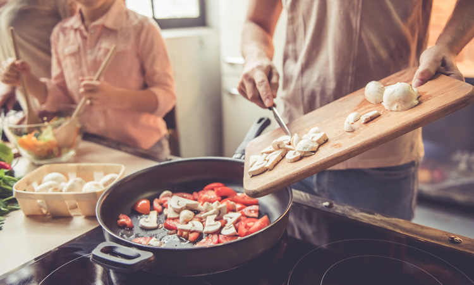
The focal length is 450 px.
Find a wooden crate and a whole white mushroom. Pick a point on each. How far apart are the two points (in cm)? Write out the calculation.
Wooden crate: pixel (61, 197), depth ≈ 80.7 cm
Whole white mushroom: pixel (400, 97), depth ≈ 69.8 cm
Offset in the image plane ≈ 58.9 cm
Depth offset = 80.7 − 69.8 = 10.9 cm
Total distance = √(offset in the image plane² + depth offset²) = √(58.9² + 10.9²) = 59.9 cm
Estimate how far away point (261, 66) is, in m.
0.871
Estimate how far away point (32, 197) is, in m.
0.812
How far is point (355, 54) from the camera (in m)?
0.913
